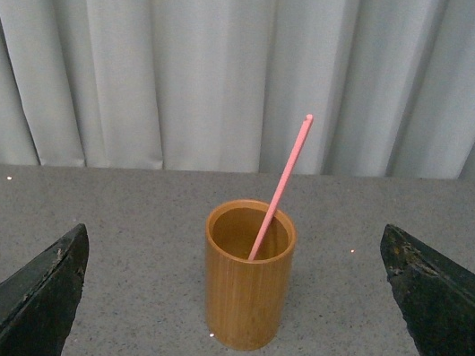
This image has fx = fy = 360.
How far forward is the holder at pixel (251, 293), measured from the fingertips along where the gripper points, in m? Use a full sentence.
The remaining forward travel before the fingers are even with the holder at pixel (251, 293) is 0.132 m.

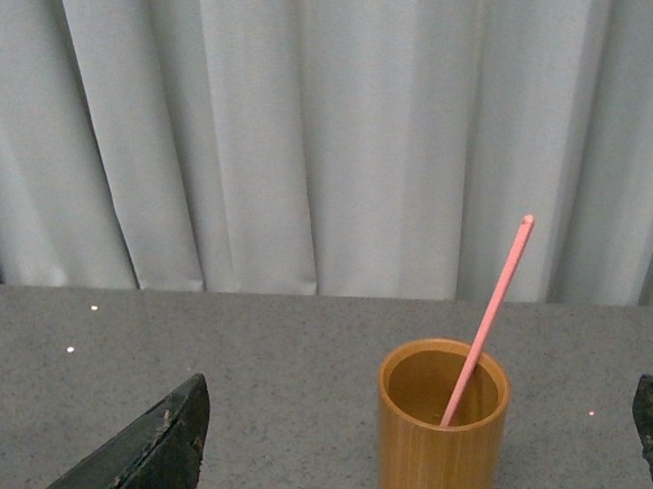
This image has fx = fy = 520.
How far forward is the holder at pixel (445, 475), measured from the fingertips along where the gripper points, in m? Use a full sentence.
The remaining forward travel before the fingers are even with the holder at pixel (445, 475) is 0.132 m.

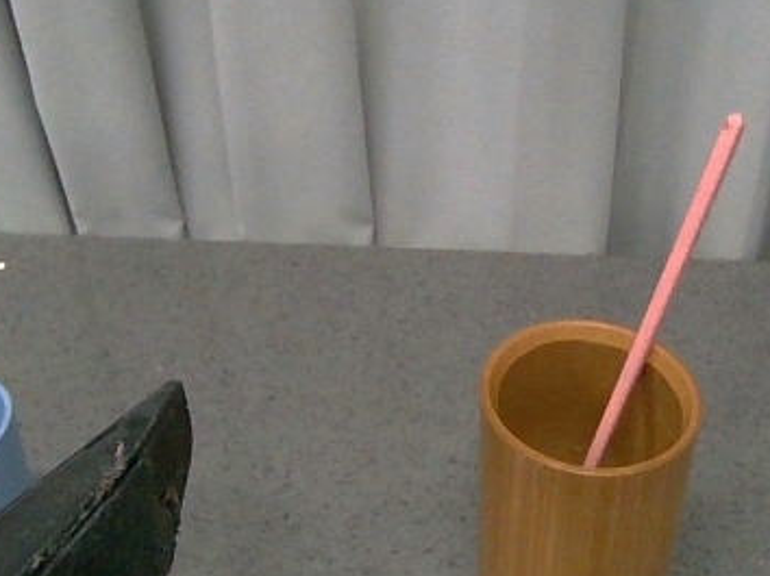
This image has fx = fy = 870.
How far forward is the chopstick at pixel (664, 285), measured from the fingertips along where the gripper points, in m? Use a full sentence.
The remaining forward travel before the fingers are even with the chopstick at pixel (664, 285) is 0.195 m.

